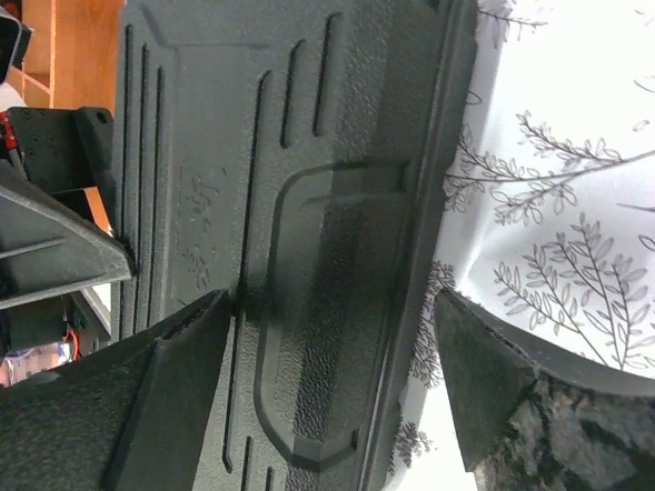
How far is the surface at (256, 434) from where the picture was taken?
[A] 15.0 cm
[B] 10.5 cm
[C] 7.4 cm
A

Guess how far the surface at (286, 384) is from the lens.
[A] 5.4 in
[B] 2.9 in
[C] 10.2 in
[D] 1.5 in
A

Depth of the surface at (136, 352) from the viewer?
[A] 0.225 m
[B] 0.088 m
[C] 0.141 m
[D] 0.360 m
B

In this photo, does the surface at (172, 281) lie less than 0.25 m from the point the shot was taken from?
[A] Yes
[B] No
A

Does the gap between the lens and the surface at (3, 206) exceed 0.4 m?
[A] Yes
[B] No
B

